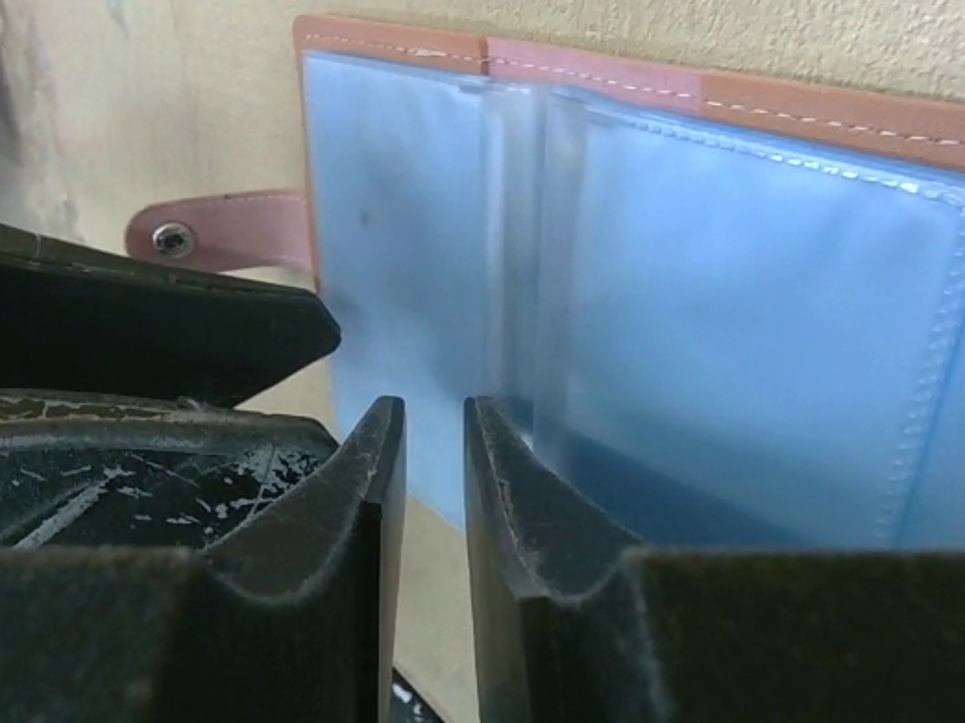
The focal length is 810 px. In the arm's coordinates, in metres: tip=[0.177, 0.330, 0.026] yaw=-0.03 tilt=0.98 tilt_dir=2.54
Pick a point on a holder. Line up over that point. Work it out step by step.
Holder: pixel (753, 280)
Going straight down, the gripper lands at: (433, 411)
Gap right in the picture ≈ 0.053 m
Gap up in the picture ≈ 0.040 m
Picture right, in the arm's axes = (cos(yaw), sin(yaw)) = (cos(-0.03), sin(-0.03)) = (1.000, -0.030)
Picture up, in the arm's axes = (-sin(yaw), cos(yaw)) = (0.030, 1.000)
Move = gap right * picture right + gap up * picture up = 0.053 * (1.000, -0.030) + 0.040 * (0.030, 1.000) = (0.054, 0.038) m
Goal = tip + move = (0.177, 0.330) + (0.054, 0.038) = (0.231, 0.368) m
Distance to move = sqrt(0.054^2 + 0.038^2) = 0.066 m
Already lined up (within 0.02 m)? 0.066 >= 0.02, so no
